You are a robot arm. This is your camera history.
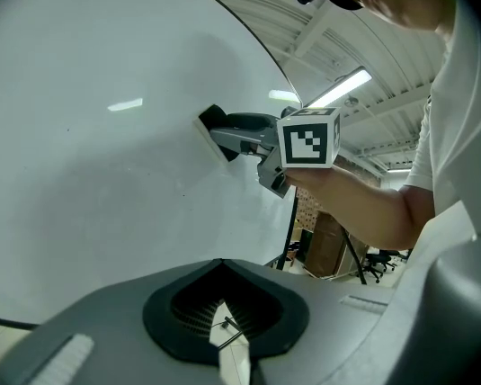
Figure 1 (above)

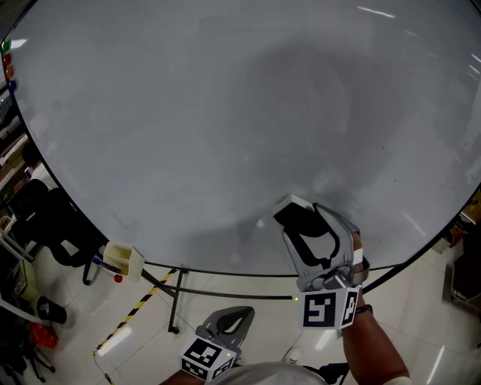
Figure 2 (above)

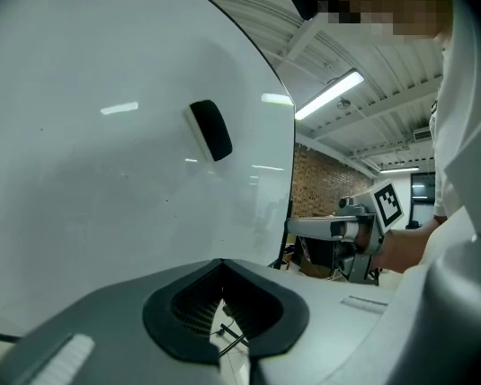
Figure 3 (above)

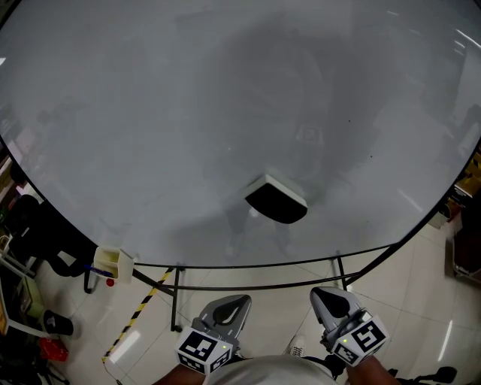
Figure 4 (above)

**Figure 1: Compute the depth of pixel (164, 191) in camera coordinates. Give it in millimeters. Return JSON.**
{"result_mm": 206}

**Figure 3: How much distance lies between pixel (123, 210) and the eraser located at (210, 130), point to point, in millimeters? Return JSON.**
{"result_mm": 196}

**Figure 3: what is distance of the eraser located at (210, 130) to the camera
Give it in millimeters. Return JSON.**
{"result_mm": 229}

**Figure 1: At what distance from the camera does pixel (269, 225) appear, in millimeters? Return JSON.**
{"result_mm": 530}

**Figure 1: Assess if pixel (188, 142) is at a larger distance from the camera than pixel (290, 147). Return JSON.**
{"result": true}

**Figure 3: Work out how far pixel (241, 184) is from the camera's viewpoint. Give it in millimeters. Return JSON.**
{"result_mm": 363}

